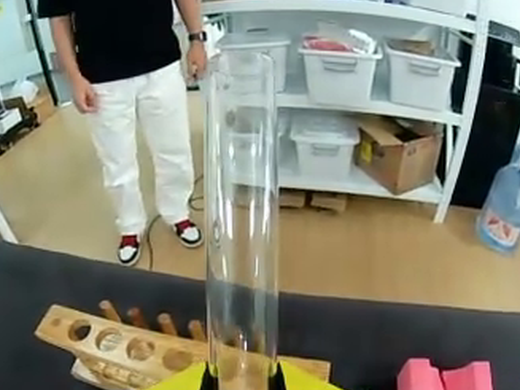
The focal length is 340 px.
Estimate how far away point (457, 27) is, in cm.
88.8
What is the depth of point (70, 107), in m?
3.360
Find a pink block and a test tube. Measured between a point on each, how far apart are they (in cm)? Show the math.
Pink block: at (420, 389), depth ≈ 23.7 cm
Test tube: at (239, 88), depth ≈ 8.8 cm
Offset in the image plane ≈ 21.8 cm
Depth offset = 23.7 - 8.8 = 14.9 cm
Straight-line distance = sqrt(offset in the image plane^2 + depth offset^2) = sqrt(21.8^2 + 14.9^2) = 26.4 cm
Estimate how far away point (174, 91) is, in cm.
112.4
